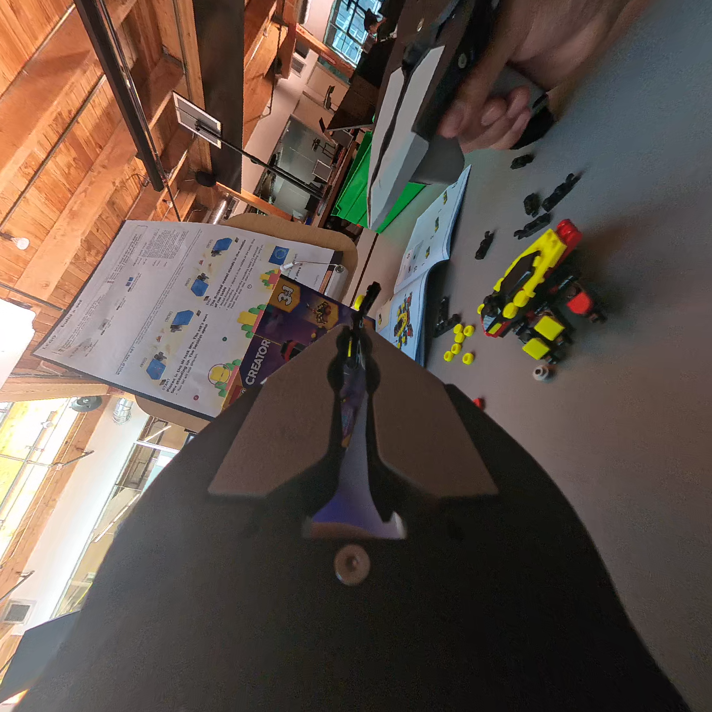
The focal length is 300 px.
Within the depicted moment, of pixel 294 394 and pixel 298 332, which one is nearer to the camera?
pixel 294 394

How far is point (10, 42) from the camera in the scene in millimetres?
2383

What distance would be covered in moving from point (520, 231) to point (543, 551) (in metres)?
0.207

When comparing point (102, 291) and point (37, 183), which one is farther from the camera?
point (37, 183)

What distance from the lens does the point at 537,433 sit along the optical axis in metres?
0.143

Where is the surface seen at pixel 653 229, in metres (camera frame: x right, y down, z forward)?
(0.131, -0.056, 0.132)

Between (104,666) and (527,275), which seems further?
(527,275)

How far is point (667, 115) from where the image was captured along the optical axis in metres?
0.146

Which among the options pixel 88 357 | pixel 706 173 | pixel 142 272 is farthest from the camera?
pixel 142 272

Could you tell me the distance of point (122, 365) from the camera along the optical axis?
42.0 centimetres

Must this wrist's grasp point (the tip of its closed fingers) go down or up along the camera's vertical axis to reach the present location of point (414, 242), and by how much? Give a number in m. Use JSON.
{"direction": "up", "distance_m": 0.133}

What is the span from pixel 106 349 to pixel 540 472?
0.558 meters

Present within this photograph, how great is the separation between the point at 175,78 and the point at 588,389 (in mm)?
6226

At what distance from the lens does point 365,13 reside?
4.445m

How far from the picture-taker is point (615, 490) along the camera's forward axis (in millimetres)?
108

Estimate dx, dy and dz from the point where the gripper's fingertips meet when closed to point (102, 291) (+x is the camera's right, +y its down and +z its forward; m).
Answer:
(-0.429, -0.095, 0.354)

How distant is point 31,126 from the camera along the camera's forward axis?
2.536m

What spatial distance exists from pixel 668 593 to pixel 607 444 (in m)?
0.046

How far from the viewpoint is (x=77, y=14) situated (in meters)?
2.741

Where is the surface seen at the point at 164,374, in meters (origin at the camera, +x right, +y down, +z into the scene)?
(-0.260, 0.025, 0.407)

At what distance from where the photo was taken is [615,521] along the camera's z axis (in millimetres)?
105

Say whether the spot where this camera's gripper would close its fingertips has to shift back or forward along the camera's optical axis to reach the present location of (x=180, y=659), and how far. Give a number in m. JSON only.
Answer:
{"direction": "back", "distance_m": 0.112}

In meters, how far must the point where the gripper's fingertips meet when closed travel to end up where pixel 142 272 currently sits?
0.505

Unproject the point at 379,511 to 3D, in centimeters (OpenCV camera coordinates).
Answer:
(1.8, 12.0, 23.0)

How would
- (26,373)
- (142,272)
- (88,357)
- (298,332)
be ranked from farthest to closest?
1. (26,373)
2. (142,272)
3. (88,357)
4. (298,332)

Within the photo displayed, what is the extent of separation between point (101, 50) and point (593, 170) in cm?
440.7

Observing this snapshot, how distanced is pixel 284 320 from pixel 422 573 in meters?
0.300
